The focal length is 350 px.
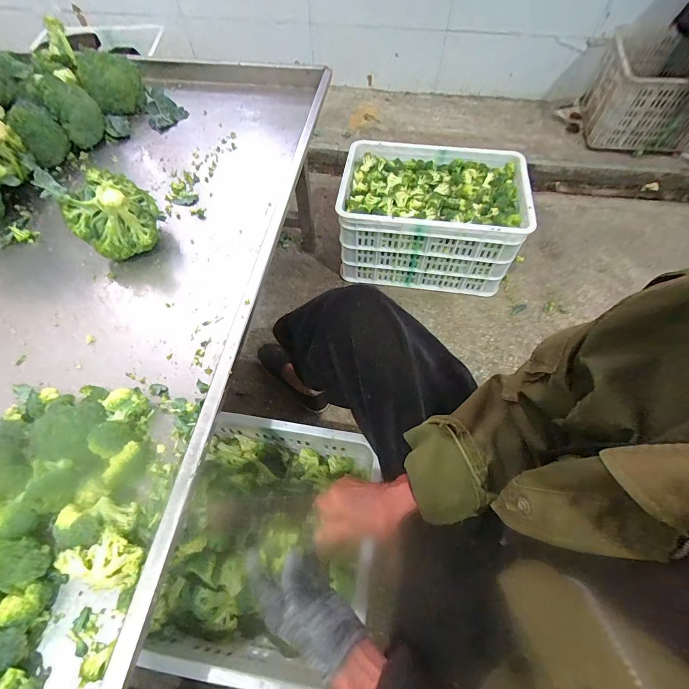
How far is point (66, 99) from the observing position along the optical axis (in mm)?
750

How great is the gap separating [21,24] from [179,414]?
199.9cm

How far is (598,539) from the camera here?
22.0cm

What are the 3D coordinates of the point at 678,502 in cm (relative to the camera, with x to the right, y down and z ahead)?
(16.0, 7.6, 16.8)

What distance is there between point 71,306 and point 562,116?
6.328 ft

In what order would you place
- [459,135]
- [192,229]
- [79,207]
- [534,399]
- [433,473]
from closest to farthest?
[534,399] < [433,473] < [79,207] < [192,229] < [459,135]

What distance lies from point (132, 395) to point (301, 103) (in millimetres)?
966

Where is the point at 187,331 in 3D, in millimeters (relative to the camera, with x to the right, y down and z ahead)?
(-263, -21, 592)

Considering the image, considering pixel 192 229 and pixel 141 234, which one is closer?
pixel 141 234

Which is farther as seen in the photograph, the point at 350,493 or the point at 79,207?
the point at 79,207

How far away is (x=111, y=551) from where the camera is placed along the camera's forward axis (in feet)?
1.296

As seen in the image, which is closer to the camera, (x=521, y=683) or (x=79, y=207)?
(x=521, y=683)

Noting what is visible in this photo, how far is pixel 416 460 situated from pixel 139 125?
3.340 ft

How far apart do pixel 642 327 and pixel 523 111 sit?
1.848 meters

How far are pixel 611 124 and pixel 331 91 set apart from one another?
1.150 meters

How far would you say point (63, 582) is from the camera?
41.5 cm

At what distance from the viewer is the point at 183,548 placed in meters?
0.590

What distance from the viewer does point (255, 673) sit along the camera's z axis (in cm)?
48.1

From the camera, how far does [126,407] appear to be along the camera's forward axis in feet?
1.599

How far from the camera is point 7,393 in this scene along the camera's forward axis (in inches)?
21.00

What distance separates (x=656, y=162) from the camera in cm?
129.4

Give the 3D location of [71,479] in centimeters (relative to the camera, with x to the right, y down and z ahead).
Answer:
(-34.3, 16.9, 44.3)

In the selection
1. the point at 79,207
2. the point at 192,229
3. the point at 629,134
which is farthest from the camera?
the point at 629,134
